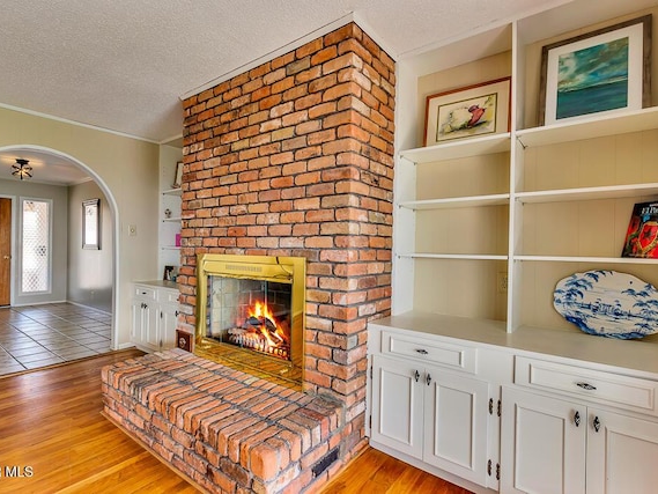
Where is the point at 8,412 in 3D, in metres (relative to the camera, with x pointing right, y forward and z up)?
(-2.25, 2.43, -1.16)

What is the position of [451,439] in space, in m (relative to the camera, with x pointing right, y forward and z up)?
(0.62, 1.82, -0.98)

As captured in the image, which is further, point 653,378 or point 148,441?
point 148,441

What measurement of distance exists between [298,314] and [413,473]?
106 cm

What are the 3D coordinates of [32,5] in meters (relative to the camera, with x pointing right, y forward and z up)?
(-1.56, 1.82, 1.27)

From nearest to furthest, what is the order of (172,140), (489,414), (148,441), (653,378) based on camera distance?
(653,378) < (489,414) < (148,441) < (172,140)

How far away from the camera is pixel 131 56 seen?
7.56ft

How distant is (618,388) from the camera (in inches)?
56.5

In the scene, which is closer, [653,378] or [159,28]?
[653,378]

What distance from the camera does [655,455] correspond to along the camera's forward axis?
1.39m

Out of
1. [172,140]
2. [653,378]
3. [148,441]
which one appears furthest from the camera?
[172,140]

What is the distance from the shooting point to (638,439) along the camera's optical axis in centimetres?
142

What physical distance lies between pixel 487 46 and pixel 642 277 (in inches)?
60.6

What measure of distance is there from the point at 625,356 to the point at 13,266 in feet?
27.9

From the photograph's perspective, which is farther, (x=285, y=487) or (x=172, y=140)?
(x=172, y=140)

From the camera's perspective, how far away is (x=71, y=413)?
245 centimetres

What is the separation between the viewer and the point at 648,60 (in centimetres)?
176

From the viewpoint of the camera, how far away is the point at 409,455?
6.42 feet

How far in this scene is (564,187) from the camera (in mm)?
2035

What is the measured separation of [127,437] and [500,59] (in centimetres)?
332

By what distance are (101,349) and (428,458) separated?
3629 mm

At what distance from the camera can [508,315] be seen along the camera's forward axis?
1935 mm

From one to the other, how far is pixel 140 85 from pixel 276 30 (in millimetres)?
1363
